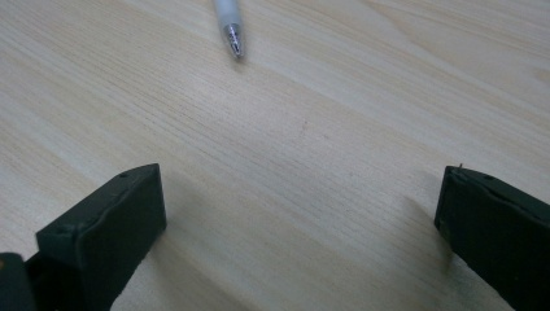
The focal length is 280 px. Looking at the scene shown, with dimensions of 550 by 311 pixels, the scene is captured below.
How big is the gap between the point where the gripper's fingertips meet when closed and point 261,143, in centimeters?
1.8

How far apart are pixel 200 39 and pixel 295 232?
0.10 meters

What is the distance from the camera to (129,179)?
73 millimetres

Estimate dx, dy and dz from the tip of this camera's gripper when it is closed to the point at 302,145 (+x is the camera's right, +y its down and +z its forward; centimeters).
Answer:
(0.2, -1.0, 0.1)

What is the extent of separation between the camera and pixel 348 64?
0.434 ft

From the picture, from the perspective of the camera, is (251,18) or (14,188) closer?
(14,188)

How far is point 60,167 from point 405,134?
13.8 cm

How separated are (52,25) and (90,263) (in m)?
0.15

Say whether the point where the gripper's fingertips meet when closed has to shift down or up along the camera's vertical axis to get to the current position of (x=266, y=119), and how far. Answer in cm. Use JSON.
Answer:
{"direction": "up", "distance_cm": 2.1}

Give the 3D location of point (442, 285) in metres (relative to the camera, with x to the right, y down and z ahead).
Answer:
(0.055, 0.042, 0.091)

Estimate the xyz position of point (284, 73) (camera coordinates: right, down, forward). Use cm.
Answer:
(0.5, -3.8, 13.0)

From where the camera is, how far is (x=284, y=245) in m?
0.10

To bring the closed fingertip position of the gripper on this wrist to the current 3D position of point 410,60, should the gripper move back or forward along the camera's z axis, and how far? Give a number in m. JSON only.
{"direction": "forward", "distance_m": 0.021}

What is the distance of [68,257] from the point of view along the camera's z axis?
0.05 metres

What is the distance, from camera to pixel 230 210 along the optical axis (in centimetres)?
10.1

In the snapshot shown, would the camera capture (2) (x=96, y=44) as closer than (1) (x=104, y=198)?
No

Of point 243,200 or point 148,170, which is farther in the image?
point 243,200

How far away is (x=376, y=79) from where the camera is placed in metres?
0.13

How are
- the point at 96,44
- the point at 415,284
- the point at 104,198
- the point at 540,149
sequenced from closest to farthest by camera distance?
the point at 104,198 → the point at 415,284 → the point at 540,149 → the point at 96,44

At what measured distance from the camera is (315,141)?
0.11m

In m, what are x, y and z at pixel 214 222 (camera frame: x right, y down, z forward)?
(-0.021, 0.024, 0.099)

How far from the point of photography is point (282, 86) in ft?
0.41

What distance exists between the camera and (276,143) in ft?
0.37

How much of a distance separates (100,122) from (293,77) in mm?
85

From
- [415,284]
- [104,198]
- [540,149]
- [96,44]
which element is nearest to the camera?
[104,198]

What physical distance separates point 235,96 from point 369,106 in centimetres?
5.8

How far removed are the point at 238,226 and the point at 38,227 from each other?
0.231 ft
